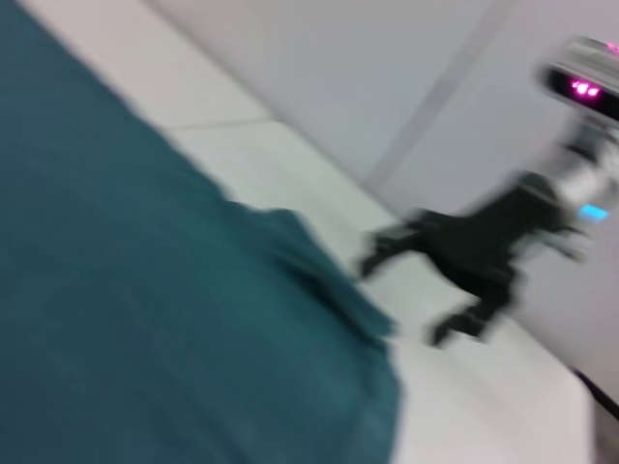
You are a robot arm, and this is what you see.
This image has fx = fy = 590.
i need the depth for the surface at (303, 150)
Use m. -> 0.877 metres
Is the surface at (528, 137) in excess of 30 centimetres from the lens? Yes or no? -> Yes
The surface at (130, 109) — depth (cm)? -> 64.9 centimetres
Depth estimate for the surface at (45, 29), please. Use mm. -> 683 millimetres
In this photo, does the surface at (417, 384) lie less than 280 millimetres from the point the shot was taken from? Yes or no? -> No
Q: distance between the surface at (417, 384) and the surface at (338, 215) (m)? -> 0.271 metres
